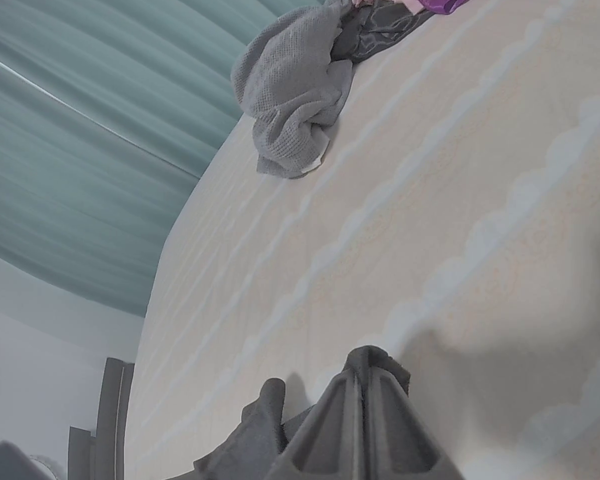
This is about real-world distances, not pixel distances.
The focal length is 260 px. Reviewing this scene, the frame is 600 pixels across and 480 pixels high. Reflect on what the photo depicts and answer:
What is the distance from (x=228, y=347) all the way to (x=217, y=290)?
105mm

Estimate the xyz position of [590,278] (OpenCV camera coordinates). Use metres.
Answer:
(0.101, 0.014, 0.055)

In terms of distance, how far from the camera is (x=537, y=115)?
0.089 m

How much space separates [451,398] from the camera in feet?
0.273

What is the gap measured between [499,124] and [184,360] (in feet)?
1.519

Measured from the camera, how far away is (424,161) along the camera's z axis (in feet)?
0.473

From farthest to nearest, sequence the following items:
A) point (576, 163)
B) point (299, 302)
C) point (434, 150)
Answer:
1. point (299, 302)
2. point (434, 150)
3. point (576, 163)

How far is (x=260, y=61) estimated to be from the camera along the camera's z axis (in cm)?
27.4

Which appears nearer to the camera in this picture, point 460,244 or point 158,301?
point 460,244

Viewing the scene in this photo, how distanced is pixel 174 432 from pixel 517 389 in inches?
17.20

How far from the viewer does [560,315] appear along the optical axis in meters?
0.061

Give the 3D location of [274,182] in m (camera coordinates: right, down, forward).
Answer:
(-0.034, -0.075, 0.339)

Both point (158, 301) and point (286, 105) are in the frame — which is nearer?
point (286, 105)

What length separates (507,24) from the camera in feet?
0.399

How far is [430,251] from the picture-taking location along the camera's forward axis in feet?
0.390

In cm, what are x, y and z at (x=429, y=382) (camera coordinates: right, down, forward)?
(5.4, 6.3, 9.3)

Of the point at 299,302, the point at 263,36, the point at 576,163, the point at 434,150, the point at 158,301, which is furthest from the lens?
the point at 158,301

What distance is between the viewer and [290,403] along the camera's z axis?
0.507ft

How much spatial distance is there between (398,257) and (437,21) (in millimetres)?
269

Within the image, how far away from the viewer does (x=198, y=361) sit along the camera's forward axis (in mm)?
321

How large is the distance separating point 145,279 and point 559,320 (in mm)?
2518

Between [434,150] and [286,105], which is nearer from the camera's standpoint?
[434,150]

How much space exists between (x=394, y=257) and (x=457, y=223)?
0.039 metres
